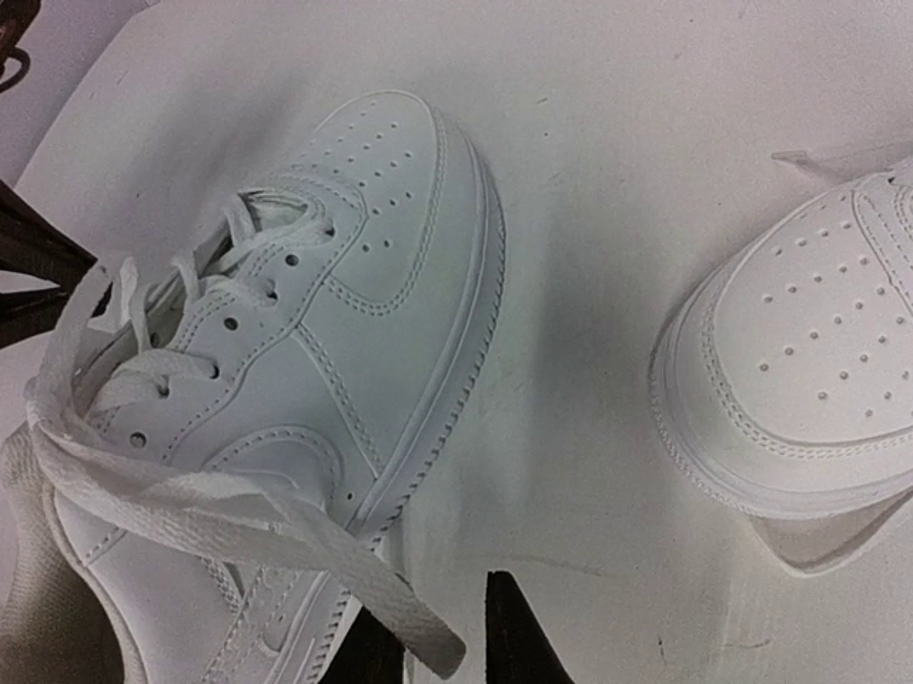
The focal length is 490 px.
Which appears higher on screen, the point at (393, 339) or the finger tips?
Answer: The point at (393, 339) is higher in the picture.
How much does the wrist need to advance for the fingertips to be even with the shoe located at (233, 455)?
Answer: About 2.3 centimetres along the axis.
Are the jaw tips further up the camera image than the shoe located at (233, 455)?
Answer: No.
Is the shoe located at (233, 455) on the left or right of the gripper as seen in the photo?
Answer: For the shoe located at (233, 455), it's left.
